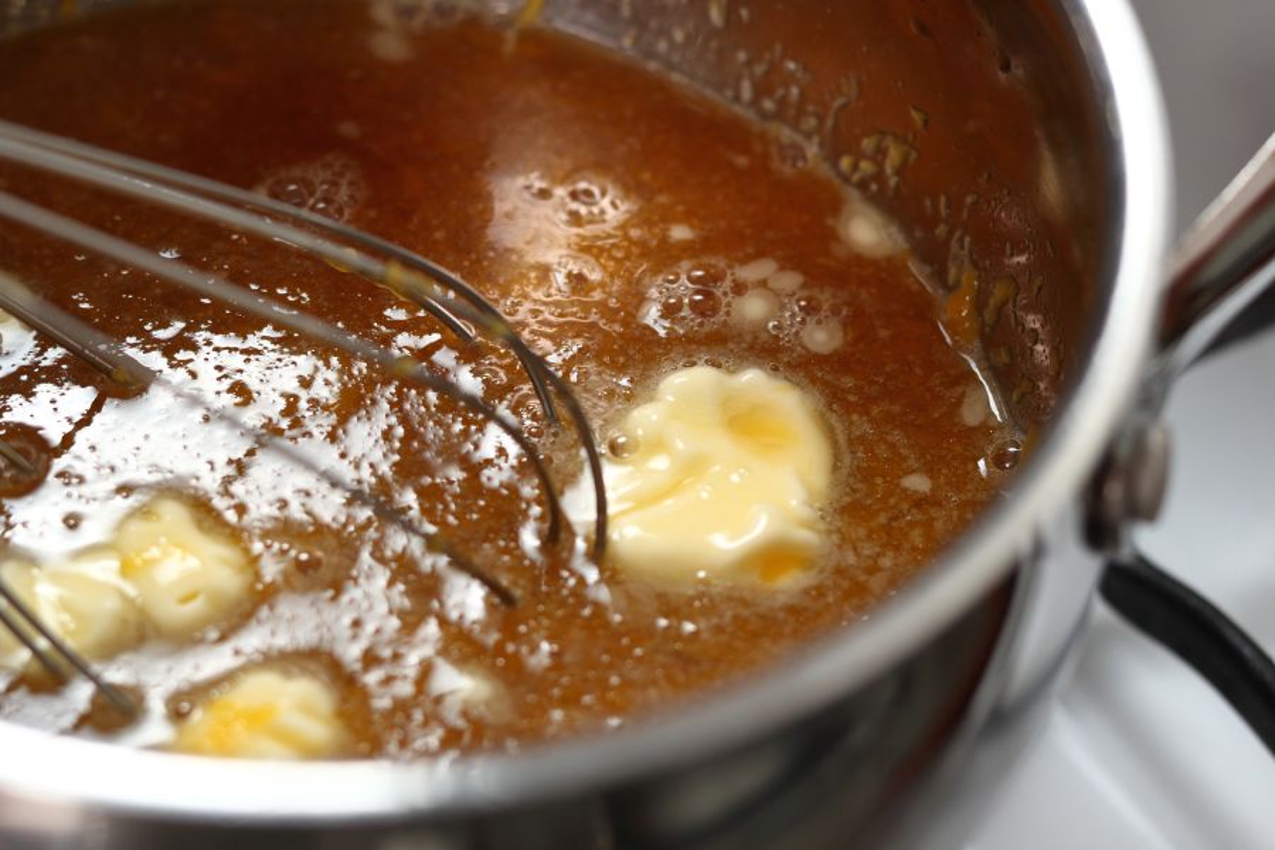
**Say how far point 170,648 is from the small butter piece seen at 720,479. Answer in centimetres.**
~7 centimetres.

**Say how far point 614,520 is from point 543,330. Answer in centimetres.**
~4 centimetres.

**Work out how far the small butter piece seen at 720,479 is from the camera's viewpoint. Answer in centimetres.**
~27 centimetres.

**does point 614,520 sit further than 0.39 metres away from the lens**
No.

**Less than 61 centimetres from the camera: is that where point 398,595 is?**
Yes.

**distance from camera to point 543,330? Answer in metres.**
~0.30 metres.

